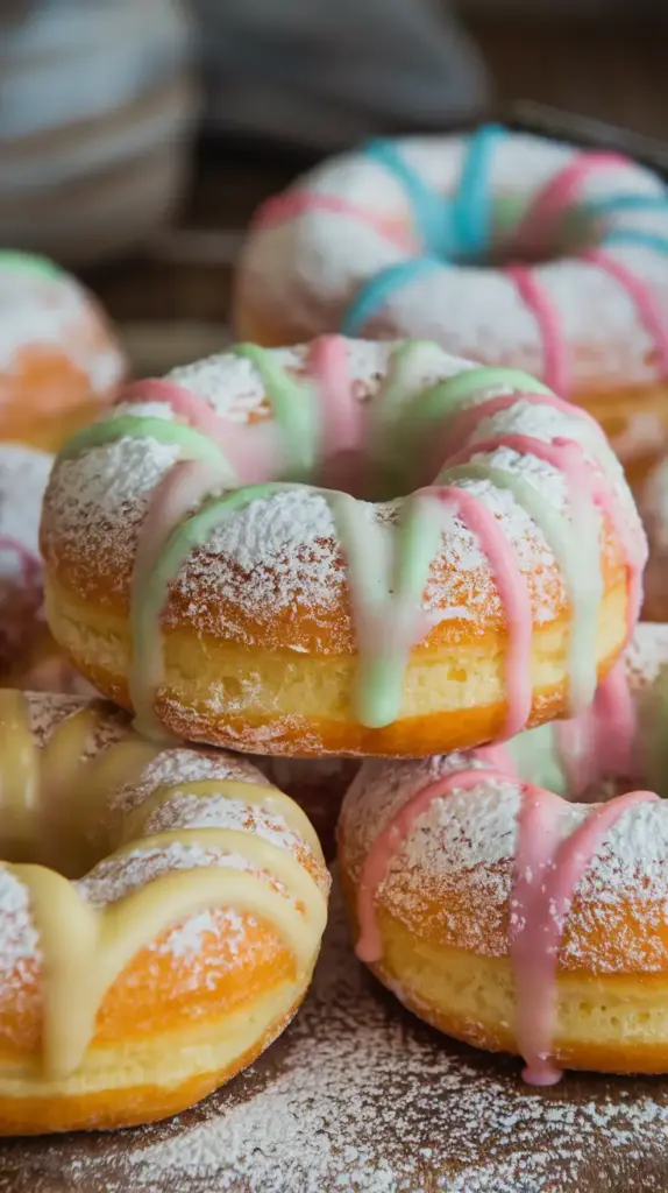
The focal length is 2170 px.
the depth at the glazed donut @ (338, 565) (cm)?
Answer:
around 31.7 centimetres
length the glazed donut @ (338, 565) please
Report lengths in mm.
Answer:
around 90 millimetres
